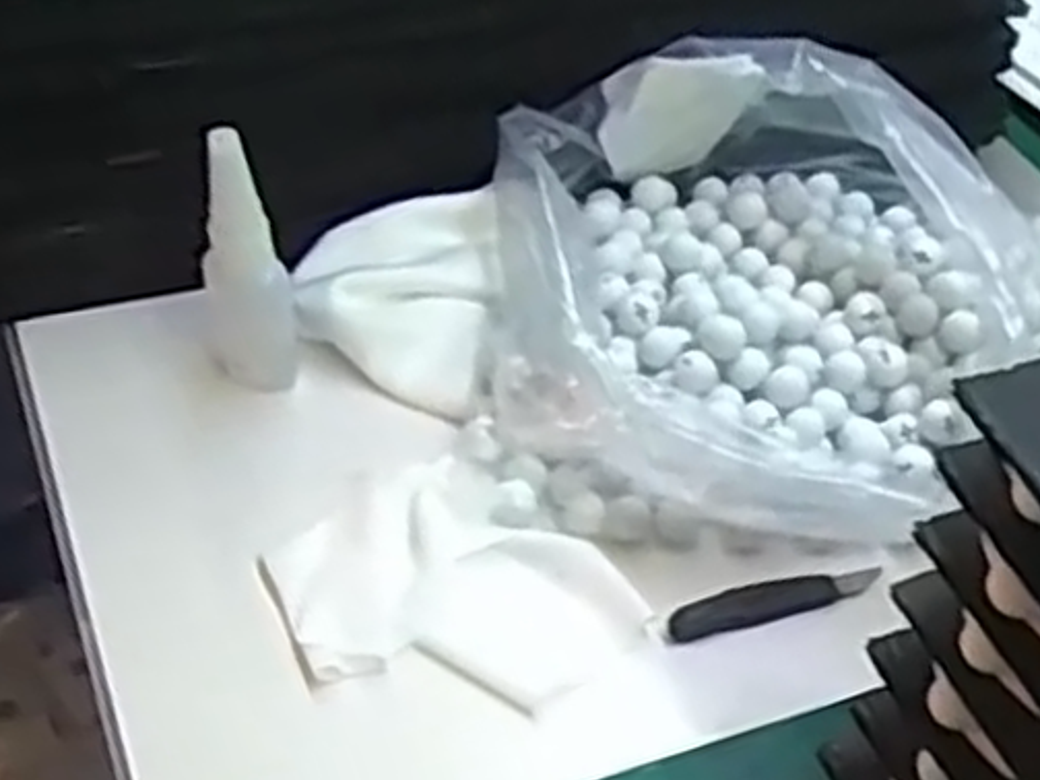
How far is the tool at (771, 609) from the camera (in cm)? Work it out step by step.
Opposite edges: (665, 628), (881, 573)
Real size across the view ≈ 8.0 cm
Apparent size = √((881 - 665)² + (628 - 573)²) = 223 px
Focal length ≈ 1450 px
Distance from the camera = focal length · real size / apparent size = 1450 · 8.0 / 223 = 52.0 cm
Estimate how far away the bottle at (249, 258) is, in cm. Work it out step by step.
Opposite edges: (230, 127), (261, 392)
Real size across the view ≈ 9.8 cm
Apparent size = √((261 - 230)² + (392 - 127)²) = 267 px
Distance from the camera = focal length · real size / apparent size = 1450 · 9.8 / 267 = 53.2 cm
